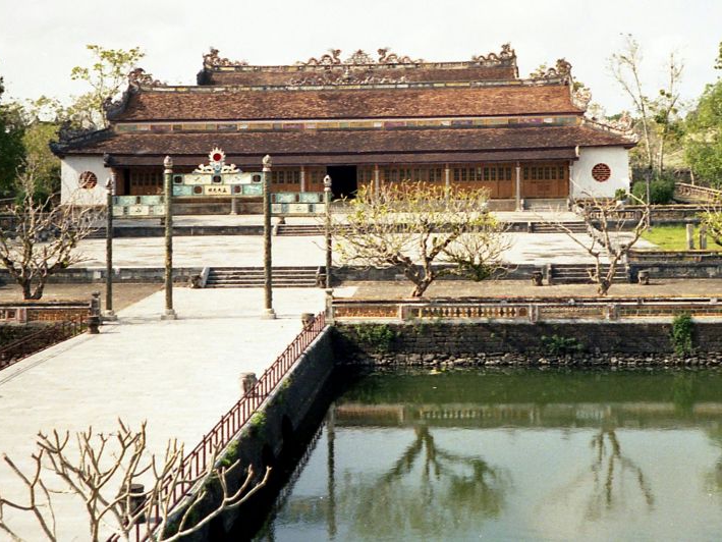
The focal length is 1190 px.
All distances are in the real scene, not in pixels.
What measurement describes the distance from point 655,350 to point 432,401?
6854 millimetres

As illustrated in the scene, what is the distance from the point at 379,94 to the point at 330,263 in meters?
28.3

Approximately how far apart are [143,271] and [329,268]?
297 inches

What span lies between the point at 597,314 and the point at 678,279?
8.38 meters

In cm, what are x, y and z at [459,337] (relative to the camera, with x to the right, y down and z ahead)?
(268, 181, 3224)

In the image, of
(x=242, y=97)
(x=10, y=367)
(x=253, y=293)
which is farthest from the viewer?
(x=242, y=97)

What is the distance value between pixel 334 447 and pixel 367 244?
11255 millimetres

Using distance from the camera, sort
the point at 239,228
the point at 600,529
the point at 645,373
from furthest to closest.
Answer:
1. the point at 239,228
2. the point at 645,373
3. the point at 600,529

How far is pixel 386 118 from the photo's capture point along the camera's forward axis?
61.5 meters

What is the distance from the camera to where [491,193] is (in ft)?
194

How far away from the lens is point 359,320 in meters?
32.6

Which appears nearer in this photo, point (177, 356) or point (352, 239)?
point (177, 356)

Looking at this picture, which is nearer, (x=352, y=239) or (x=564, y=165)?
(x=352, y=239)

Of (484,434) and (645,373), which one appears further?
(645,373)

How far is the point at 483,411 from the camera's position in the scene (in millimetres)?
28496

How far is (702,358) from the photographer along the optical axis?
31881 millimetres

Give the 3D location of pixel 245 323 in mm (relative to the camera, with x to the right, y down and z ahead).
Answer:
(-3131, 1427, 32254)

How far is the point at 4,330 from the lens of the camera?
32.7 metres

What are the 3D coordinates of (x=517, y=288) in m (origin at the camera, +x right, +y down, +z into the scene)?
(5.01, 0.57, 37.92)

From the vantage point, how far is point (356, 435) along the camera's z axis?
1033 inches

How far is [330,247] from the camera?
121 feet

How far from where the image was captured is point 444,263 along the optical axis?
1623 inches

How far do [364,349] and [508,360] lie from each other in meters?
3.93
